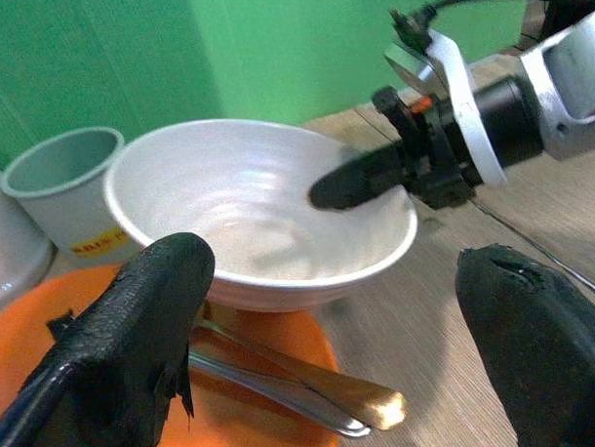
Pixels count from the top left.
1. Locate the bowl with one point. If it isn't there, say "None".
257,214
2. Is a plate in the frame? (Y/N)
Y
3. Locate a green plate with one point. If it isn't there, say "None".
None
